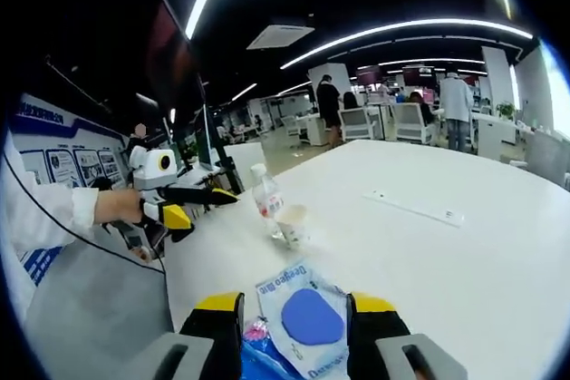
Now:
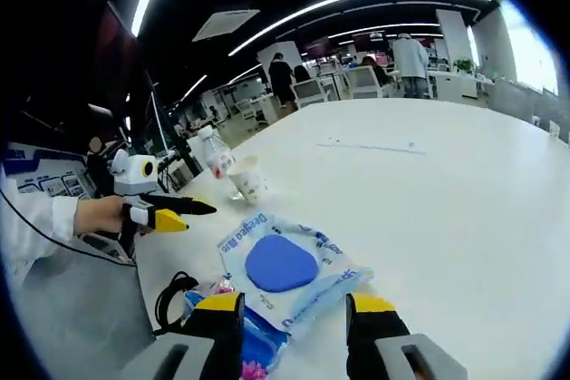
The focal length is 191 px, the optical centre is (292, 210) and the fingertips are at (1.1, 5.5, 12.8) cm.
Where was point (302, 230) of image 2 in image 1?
[336, 291]
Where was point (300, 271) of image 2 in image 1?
[329, 330]
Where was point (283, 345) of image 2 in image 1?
out of view
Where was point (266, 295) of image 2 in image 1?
[297, 345]
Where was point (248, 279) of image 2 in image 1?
[282, 327]
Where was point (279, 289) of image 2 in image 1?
[309, 342]
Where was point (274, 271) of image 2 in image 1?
[306, 324]
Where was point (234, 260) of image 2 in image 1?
[270, 305]
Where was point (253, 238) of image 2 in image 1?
[291, 287]
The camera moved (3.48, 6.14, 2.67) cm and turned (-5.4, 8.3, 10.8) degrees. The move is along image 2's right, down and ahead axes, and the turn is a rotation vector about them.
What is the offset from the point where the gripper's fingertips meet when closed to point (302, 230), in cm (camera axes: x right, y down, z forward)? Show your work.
Same point in image 1: (336, 291)
Lens distortion: too large to triangulate
Estimated depth ≈ 26.8 cm
Right of the camera = (x - centre x) · depth / focal length = (302 - 292) · 26.8 / 191 = 1.4 cm
Down from the camera = (y - centre y) · depth / focal length = (230 - 210) · 26.8 / 191 = 2.8 cm
Offset = (right, down, depth) - fingertips = (1.4, 2.8, 26.8) - (1.1, 5.5, 12.8) = (0.3, -2.7, 14.0) cm
Would closing now pinch that exact spot? no
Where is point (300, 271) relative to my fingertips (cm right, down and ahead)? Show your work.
Same point in image 1: (329, 330)
Lens distortion: too large to triangulate
Estimated depth ≈ 20.4 cm
Right of the camera ≈ 0.9 cm
Down from the camera ≈ 6.7 cm
Offset = (right, down, depth) - fingertips = (0.9, 6.7, 20.4) - (1.1, 5.5, 12.8) = (-0.2, 1.2, 7.6) cm
Would closing now pinch that exact spot? no
